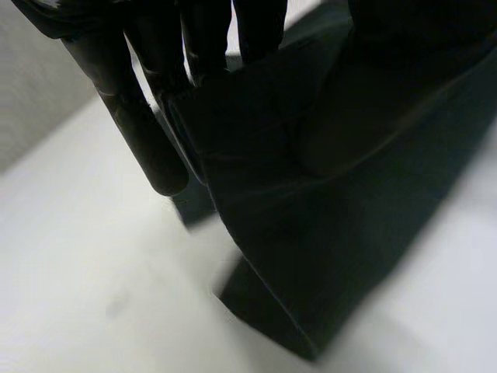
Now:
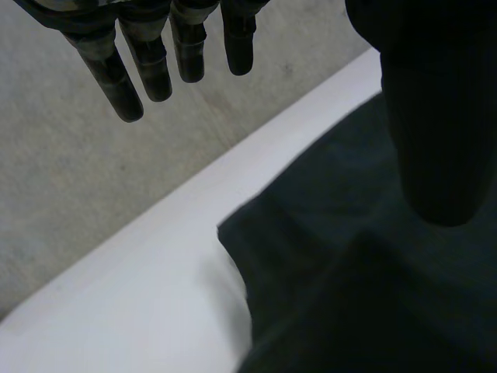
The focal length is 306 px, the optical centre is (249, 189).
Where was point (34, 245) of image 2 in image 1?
out of view
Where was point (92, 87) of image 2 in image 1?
out of view
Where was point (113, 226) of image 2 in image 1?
[32, 141]
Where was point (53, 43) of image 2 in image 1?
out of view
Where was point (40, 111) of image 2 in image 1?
out of view
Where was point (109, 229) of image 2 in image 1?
[28, 144]
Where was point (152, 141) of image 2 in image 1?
[56, 57]
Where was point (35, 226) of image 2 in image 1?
out of view
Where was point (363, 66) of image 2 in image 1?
out of view
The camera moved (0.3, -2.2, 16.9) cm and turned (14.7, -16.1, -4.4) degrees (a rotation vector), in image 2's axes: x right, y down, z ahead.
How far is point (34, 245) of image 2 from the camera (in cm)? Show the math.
Same point in image 1: out of view, so can't triangulate
Depth by eye ≈ 57.9 cm
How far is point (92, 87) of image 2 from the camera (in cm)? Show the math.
Same point in image 1: out of view, so can't triangulate
Depth by eye ≈ 55.8 cm
